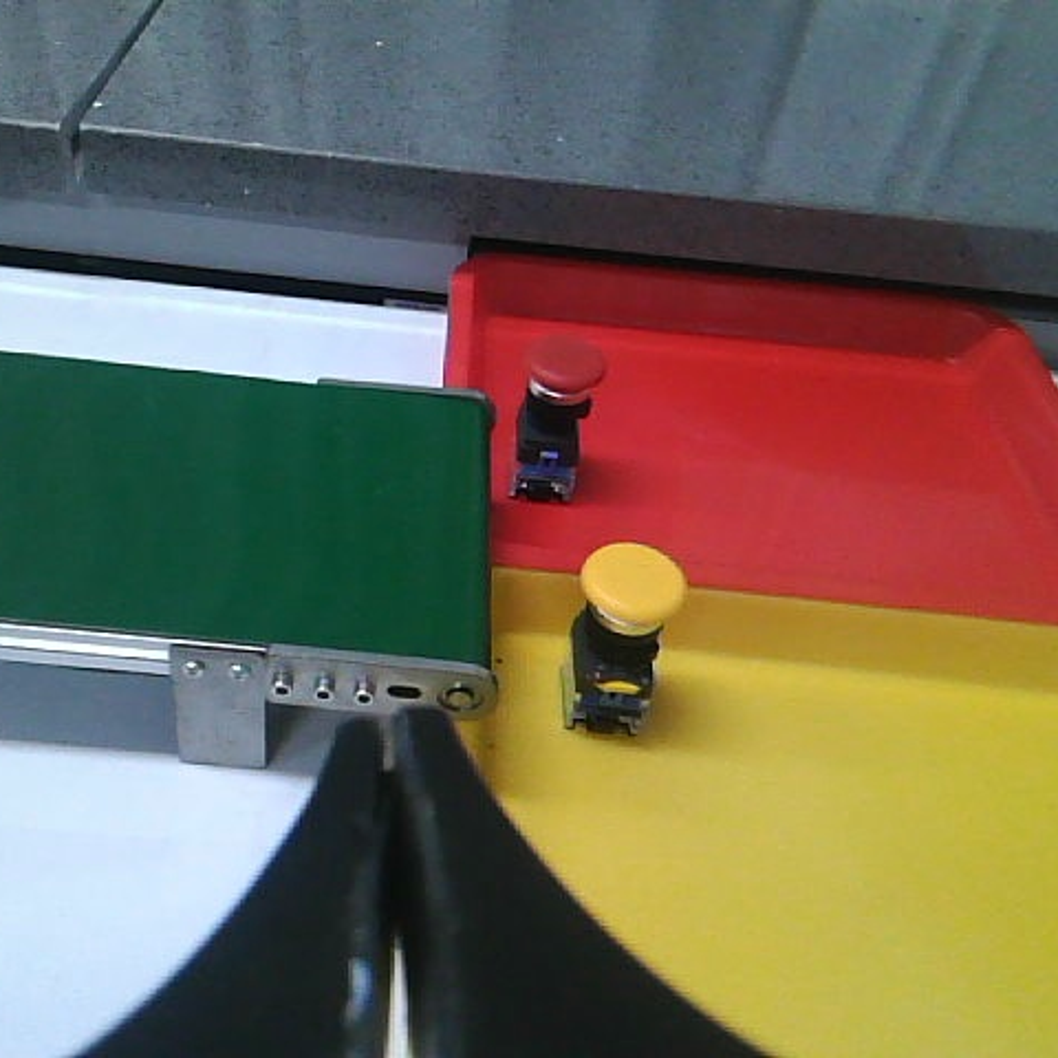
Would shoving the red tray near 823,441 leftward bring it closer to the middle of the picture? yes
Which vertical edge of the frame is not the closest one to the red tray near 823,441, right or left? left
